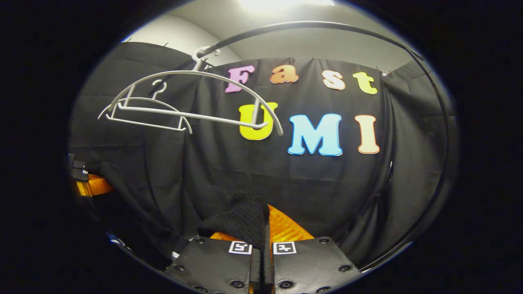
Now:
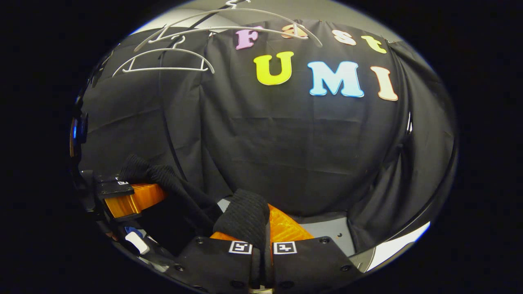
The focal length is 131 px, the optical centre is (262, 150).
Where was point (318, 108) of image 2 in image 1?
[295, 167]
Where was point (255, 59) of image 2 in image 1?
[240, 108]
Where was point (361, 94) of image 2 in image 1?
[339, 152]
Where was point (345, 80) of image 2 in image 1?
[325, 137]
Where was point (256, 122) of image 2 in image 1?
[234, 175]
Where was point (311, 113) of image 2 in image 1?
[286, 172]
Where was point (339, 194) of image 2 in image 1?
hidden
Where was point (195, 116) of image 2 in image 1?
[178, 159]
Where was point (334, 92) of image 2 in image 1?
[312, 151]
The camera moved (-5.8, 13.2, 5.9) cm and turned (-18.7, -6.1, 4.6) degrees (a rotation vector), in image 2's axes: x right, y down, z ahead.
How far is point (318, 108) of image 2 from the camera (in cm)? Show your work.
Match in image 1: (295, 167)
Lens distortion: too large to triangulate
Depth ≈ 71.2 cm
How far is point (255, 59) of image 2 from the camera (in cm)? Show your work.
Match in image 1: (240, 108)
Lens distortion: too large to triangulate
Depth ≈ 75.8 cm
